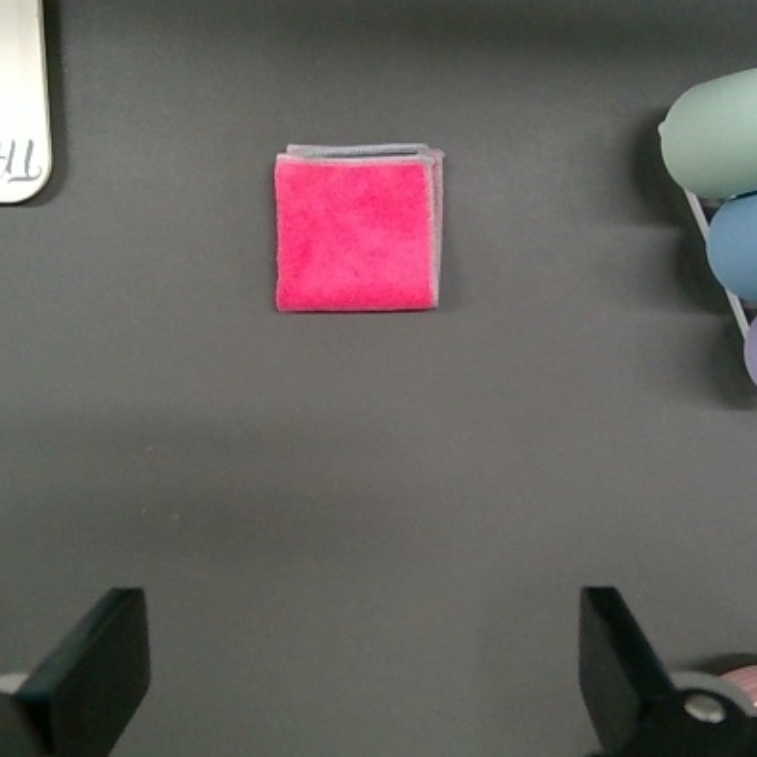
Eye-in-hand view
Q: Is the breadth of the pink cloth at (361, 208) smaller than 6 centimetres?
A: no
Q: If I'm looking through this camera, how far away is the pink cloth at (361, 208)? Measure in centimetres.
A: about 53.6 centimetres
